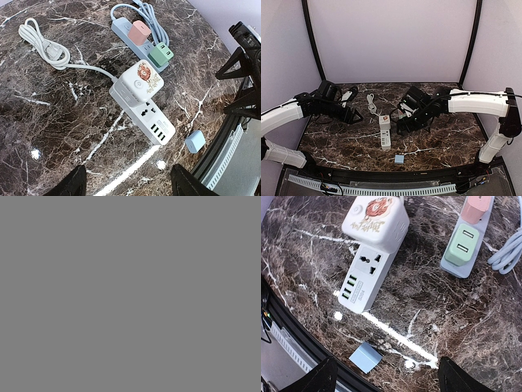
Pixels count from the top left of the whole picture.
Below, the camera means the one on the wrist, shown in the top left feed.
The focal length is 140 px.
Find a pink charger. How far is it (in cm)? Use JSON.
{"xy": [140, 31], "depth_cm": 27.0}
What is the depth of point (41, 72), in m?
0.250
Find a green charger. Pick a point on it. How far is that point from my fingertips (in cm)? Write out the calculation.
Where the fingertips would meet: pixel (130, 172), depth ~ 9.2 cm
Green charger: pixel (161, 54), depth ~ 27.4 cm
Forward = object depth - fingertip depth = 27.4 - 9.2 = 18.2 cm
Right of the fingertips ~ 6.8 cm
Down from the fingertips ~ -14.4 cm
Distance = sqrt(forward**2 + right**2 + down**2) = sqrt(18.2**2 + 6.8**2 + (-14.4)**2) = 24.2 cm
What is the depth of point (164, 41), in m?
0.326
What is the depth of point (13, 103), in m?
0.216
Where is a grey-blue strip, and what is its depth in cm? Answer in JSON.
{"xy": [122, 28], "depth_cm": 31.1}
